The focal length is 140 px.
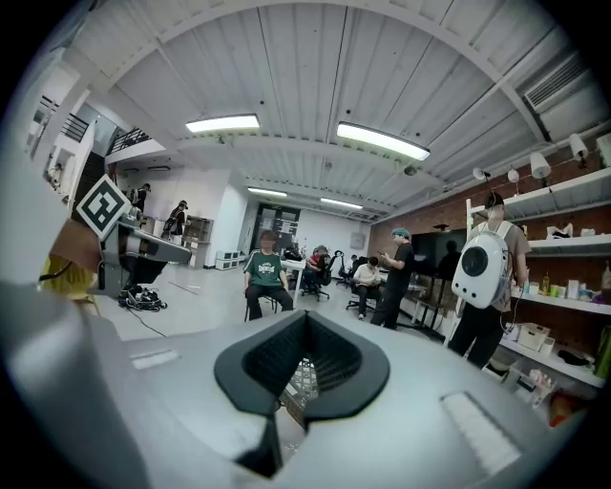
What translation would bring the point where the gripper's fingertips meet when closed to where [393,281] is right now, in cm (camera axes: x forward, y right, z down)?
(155.4, 109.7, 46.2)

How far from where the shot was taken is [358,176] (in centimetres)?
302.8

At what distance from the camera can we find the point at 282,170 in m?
3.453

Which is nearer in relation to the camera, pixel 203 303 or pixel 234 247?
pixel 203 303

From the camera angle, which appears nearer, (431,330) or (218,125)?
(218,125)

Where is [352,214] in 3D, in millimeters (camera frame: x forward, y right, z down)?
(5213, 1641, -1004)

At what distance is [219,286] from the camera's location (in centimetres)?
252.2

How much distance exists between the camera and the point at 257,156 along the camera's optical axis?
2882 millimetres

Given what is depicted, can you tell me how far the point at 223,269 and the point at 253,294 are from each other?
2840 mm

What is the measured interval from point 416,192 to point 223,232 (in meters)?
5.277

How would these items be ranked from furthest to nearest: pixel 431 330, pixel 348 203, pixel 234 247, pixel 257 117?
pixel 234 247 → pixel 348 203 → pixel 431 330 → pixel 257 117

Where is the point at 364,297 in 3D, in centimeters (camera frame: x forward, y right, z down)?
(250.7, 103.8, 105.8)

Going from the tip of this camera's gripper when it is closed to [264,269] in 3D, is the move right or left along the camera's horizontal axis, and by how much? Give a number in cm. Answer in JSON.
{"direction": "left", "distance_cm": 59.9}

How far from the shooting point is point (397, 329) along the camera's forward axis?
1951 millimetres

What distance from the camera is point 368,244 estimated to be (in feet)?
17.279

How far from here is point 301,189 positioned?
420.1cm

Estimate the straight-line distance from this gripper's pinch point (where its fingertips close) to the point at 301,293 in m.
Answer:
3.353

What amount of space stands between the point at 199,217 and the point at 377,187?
477.1 centimetres

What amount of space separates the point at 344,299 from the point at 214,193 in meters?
4.443

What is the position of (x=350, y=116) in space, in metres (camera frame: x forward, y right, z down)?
(1.538, 0.562, -1.668)

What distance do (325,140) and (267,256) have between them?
2.100 meters

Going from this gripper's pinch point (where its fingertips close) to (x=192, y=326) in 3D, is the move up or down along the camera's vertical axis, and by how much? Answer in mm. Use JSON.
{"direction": "down", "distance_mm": 879}

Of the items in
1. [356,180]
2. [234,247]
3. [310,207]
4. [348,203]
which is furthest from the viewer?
[310,207]

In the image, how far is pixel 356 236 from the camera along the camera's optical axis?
526.9 cm

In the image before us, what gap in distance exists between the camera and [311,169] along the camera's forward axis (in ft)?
10.449

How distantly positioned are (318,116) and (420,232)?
3.091m
